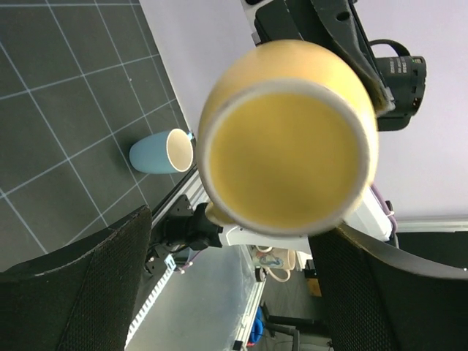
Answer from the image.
L/R of the cream-lined yellow mug at x=287, y=151 w.r.t. gripper - right
end effector to the light-blue mug at x=164, y=153 axial - 277 mm
lateral correction for the light-blue mug at x=164, y=153 - left: 118 mm
